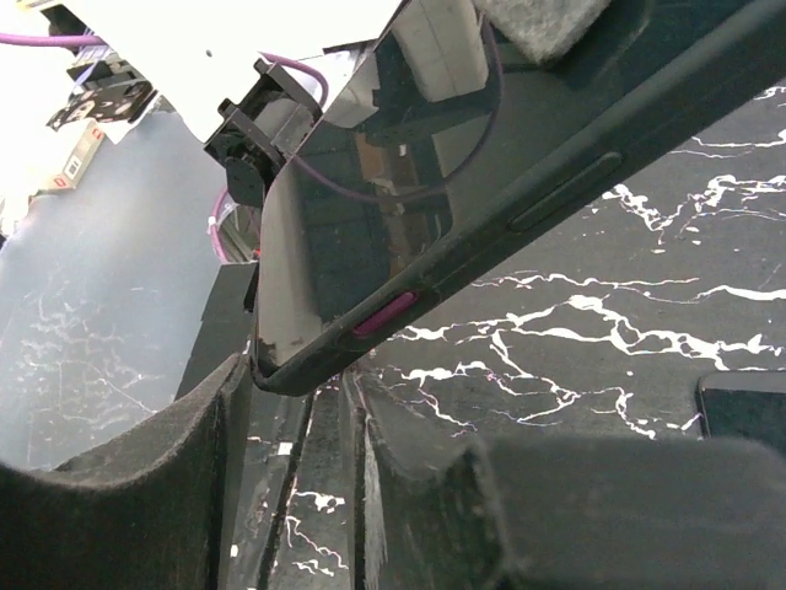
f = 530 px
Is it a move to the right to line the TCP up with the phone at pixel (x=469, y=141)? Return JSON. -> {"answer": true}
